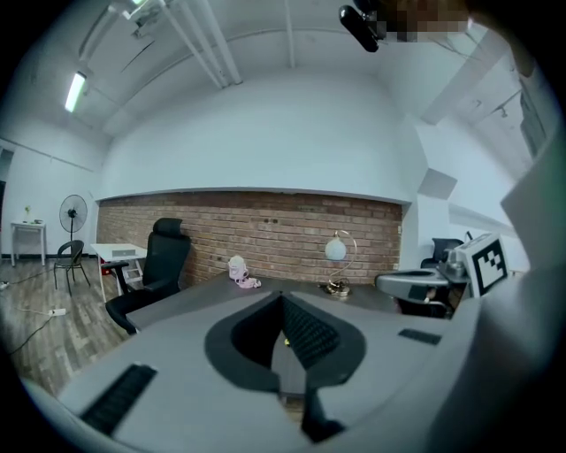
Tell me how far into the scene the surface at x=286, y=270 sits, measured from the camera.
38.5 in.
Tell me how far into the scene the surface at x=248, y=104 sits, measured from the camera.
39.5 in.
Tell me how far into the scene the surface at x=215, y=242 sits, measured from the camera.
42.0 in.
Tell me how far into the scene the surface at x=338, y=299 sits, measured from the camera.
26.0 in.
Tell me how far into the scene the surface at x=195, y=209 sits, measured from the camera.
44.2 in.
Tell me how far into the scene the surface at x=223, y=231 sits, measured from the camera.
41.9 in.
